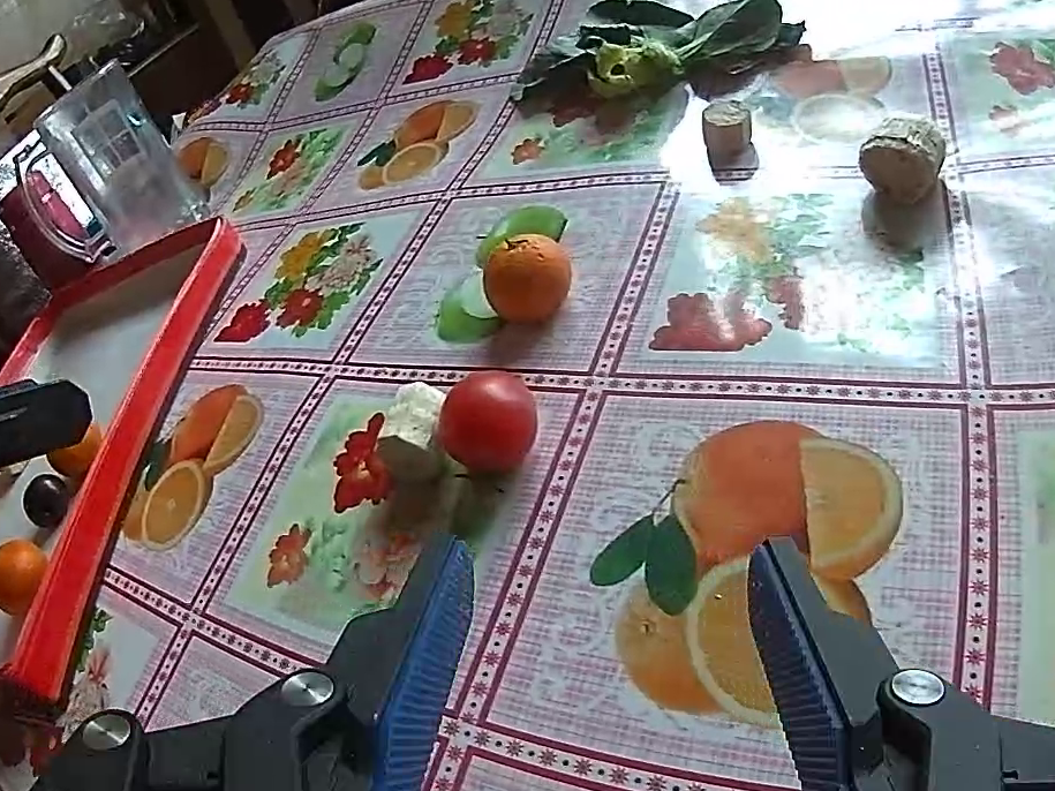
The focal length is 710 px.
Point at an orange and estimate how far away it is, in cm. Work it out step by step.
Position in the image: (532, 270)
Endpoints: (483, 278), (571, 278)
Span in the image = 571 - 483 = 88 px
Real span ≈ 3.3 cm
Depth = focal length · real span / span in the image = 710 · 3.3 / 88 = 26.6 cm
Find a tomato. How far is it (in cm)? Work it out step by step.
Position in the image: (487, 415)
Endpoints: (487, 370), (487, 473)
Span in the image = 473 - 370 = 103 px
Real span ≈ 3.2 cm
Depth = focal length · real span / span in the image = 710 · 3.2 / 103 = 22.1 cm
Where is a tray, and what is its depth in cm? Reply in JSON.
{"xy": [122, 328], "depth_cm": 39.5}
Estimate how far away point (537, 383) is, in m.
0.251
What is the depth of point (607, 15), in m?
0.407
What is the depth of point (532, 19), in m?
0.463
